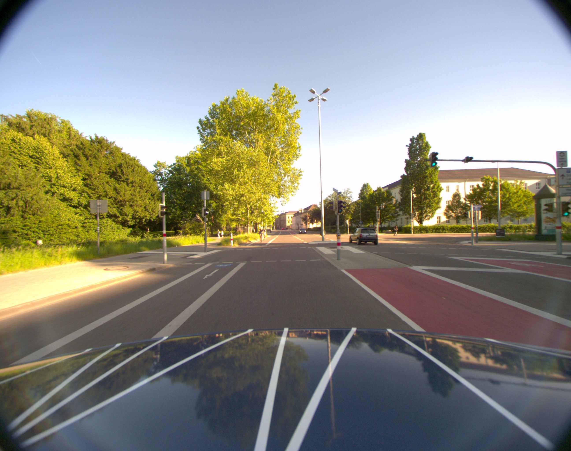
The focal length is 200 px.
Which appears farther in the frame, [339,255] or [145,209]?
[145,209]

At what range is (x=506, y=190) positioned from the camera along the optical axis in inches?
1577

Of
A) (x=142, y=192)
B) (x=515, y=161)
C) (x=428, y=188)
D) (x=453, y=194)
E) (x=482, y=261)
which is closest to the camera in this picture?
(x=482, y=261)

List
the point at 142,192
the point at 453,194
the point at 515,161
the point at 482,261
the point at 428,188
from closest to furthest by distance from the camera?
the point at 482,261 < the point at 515,161 < the point at 142,192 < the point at 428,188 < the point at 453,194

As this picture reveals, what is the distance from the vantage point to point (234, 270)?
8.32 meters

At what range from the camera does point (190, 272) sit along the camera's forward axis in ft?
26.9

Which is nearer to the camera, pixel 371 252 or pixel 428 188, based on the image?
pixel 371 252

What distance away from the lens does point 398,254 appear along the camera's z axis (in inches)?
436

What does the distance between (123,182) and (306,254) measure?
33.7 m

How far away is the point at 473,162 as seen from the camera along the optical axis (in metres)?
11.7

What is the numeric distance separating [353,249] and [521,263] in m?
7.24

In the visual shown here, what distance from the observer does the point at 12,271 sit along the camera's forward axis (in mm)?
7851

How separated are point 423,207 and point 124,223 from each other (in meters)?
53.1

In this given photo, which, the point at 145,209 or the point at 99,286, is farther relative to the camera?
the point at 145,209

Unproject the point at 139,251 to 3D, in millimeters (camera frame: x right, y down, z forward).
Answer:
(-10557, 1724, 14405)

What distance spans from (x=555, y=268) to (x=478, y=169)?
6735 cm

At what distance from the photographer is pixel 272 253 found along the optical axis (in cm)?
1309

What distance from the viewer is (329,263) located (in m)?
8.94

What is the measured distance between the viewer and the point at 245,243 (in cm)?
2115

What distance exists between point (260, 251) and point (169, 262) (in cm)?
577

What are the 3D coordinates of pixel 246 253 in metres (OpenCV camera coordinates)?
(-2.80, 1.75, 13.89)

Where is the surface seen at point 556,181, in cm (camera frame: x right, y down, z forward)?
(1476, -251, 1096)

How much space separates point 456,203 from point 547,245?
102ft
